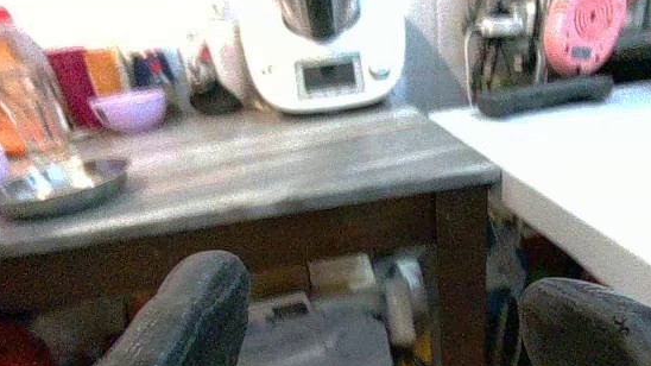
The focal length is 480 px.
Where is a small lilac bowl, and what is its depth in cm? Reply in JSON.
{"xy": [132, 112], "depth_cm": 90.2}
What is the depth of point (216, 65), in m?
1.023
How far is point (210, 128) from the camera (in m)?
0.883
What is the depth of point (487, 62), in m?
1.023
